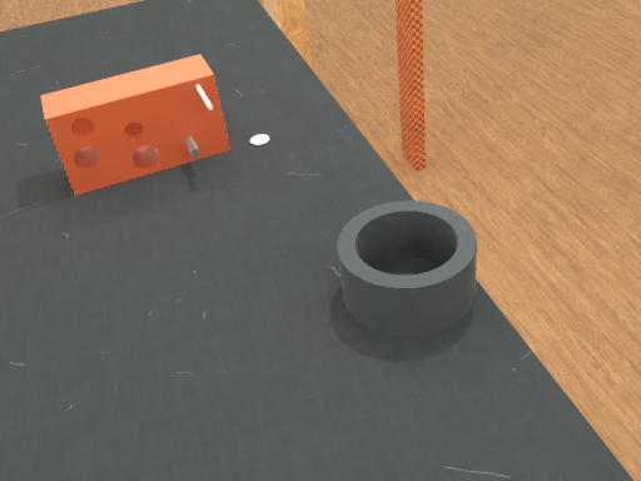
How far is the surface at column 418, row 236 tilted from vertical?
0 deg
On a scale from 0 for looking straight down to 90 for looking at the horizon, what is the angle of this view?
52 deg
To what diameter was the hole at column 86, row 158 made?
0.025 m
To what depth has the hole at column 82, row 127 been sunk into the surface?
0.008 m
